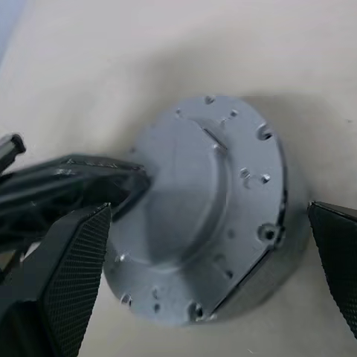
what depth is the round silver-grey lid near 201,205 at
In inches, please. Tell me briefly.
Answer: Looks like 3.9 in.
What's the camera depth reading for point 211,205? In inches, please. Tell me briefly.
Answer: Approximately 3.8 in.
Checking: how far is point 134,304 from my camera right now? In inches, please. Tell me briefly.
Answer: Around 4.3 in.
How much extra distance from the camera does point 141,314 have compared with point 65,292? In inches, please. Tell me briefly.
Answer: Around 1.7 in deeper.
